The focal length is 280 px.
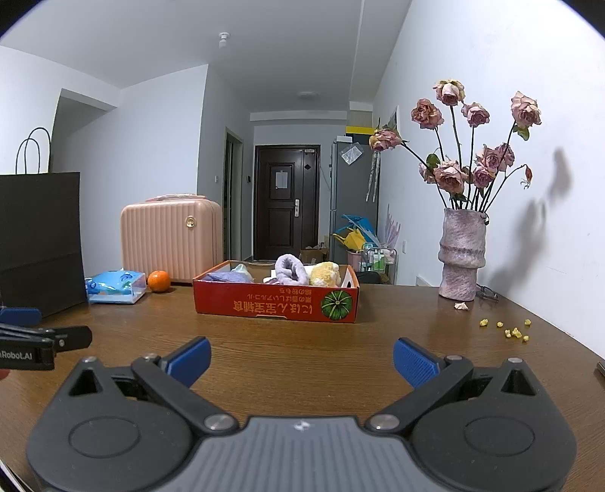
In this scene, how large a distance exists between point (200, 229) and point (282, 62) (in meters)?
2.93

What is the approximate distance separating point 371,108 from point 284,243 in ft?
9.11

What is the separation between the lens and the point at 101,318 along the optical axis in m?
0.47

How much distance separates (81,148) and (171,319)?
158.53 inches

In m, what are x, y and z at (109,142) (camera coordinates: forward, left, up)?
(2.676, 2.492, 1.666)

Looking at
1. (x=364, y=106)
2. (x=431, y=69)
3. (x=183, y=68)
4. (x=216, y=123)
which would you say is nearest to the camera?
(x=431, y=69)

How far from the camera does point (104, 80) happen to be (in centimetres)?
216.2

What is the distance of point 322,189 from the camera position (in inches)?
190.27

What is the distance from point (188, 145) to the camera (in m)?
2.66

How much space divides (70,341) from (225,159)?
4040 mm

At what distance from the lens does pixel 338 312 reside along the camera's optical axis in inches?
20.45

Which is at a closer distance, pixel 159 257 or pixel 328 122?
pixel 159 257

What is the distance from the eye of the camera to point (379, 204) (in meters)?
3.00

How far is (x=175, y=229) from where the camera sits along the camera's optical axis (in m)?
0.70

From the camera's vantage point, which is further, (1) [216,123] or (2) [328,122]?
(2) [328,122]

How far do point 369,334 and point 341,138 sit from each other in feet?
9.94

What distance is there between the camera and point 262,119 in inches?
170.04

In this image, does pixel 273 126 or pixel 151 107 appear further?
pixel 273 126

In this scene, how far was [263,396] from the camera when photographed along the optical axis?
0.30 metres

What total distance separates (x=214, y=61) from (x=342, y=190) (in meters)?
2.17

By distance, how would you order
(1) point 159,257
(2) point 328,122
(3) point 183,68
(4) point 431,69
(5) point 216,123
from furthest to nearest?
1. (2) point 328,122
2. (5) point 216,123
3. (3) point 183,68
4. (4) point 431,69
5. (1) point 159,257

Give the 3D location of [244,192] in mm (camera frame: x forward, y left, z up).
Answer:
(4395, 960, 1319)

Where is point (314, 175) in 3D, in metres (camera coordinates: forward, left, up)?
(4.784, -0.189, 1.721)
